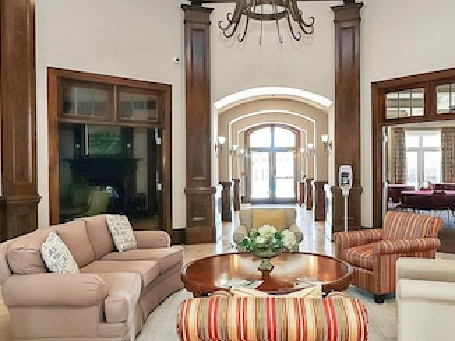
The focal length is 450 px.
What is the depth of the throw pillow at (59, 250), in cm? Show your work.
Opposite edges: (50, 232), (73, 273)
Real size ≈ 35.8 cm
Size in pixels = √((73 - 50)² + (273 - 232)²) = 47 px
Distance from the camera = focal length · real size / size in pixels = 450 · 35.8 / 47 = 342.8 cm
